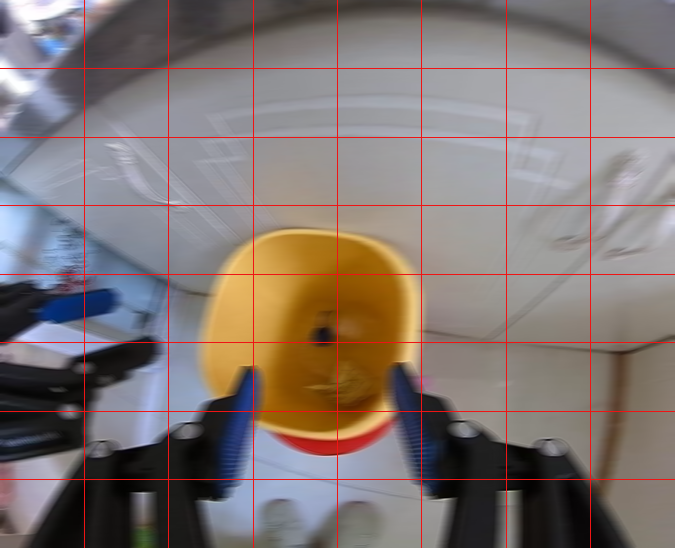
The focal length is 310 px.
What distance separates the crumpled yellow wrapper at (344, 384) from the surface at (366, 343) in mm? 74
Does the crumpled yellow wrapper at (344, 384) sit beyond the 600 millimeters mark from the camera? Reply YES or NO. NO
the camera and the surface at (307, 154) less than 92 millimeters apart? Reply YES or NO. NO
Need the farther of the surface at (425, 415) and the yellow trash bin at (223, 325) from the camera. yellow trash bin at (223, 325)
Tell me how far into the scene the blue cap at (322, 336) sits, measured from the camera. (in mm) 498
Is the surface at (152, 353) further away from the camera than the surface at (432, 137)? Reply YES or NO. NO
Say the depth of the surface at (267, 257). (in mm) 372
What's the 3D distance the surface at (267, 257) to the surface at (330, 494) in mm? 630
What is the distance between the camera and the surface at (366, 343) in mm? 469
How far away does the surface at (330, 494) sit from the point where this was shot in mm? 632
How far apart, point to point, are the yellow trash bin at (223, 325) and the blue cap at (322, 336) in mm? 194
